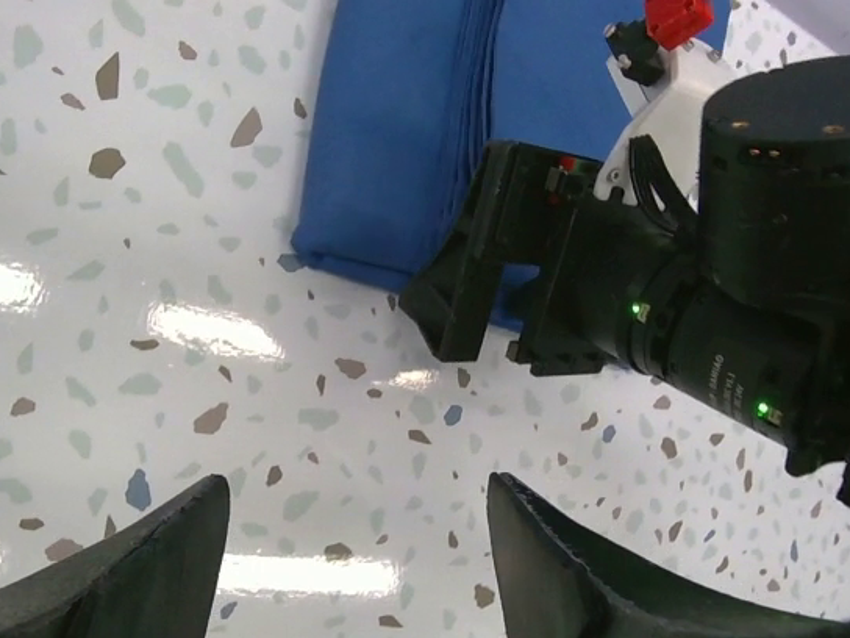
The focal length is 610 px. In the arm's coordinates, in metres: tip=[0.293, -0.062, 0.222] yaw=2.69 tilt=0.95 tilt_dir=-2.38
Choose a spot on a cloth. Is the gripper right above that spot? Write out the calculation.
Cloth: pixel (425, 78)
Spot straight below the gripper: (204, 432)
Gap right in the image ≈ 0.121 m
Gap up in the image ≈ 0.212 m
Image right, in the arm's axes = (cos(yaw), sin(yaw)) = (cos(2.69), sin(2.69)) = (-0.900, 0.436)
Image up, in the arm's axes = (-sin(yaw), cos(yaw)) = (-0.436, -0.900)
Move = gap right · image right + gap up · image up = 0.121 · (-0.900, 0.436) + 0.212 · (-0.436, -0.900) = (-0.201, -0.138) m
Goal = tip + move = (0.293, -0.062) + (-0.201, -0.138) = (0.092, -0.200) m
Distance to move = √((-0.201)² + (-0.138)²) = 0.244 m
Lined up (within 0.02 m)? 0.244 ≥ 0.02, so no
